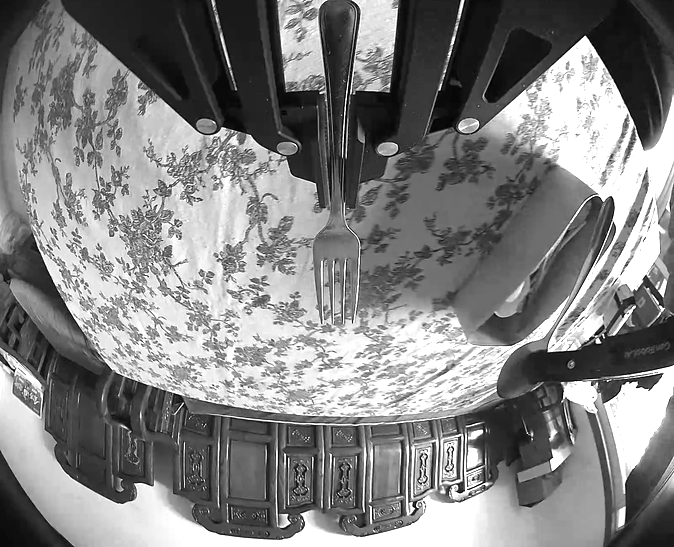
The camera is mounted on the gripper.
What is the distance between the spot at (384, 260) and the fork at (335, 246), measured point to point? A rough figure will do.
9 centimetres
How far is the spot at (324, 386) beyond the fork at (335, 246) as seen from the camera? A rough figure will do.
28 centimetres
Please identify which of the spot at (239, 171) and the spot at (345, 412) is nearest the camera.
The spot at (239, 171)
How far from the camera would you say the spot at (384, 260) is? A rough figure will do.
23 centimetres
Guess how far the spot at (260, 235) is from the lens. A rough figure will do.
20 centimetres
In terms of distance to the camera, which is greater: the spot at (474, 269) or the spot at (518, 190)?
The spot at (474, 269)
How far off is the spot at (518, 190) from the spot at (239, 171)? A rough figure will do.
23 centimetres
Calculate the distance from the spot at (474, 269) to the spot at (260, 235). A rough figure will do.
21 centimetres
